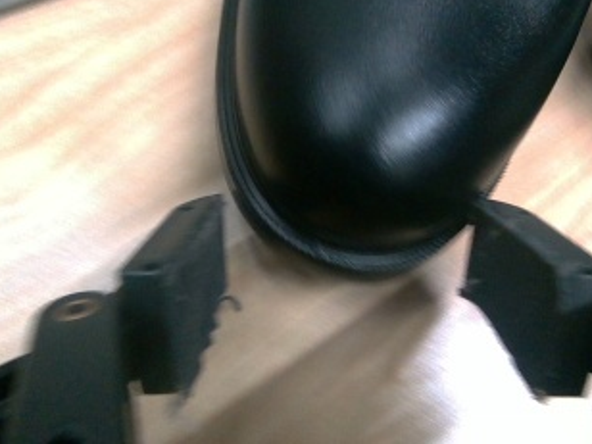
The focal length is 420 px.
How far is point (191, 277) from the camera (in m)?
0.072
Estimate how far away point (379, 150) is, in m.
0.077
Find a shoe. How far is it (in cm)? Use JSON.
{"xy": [387, 77], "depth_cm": 7.8}
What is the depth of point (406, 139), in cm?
7.8
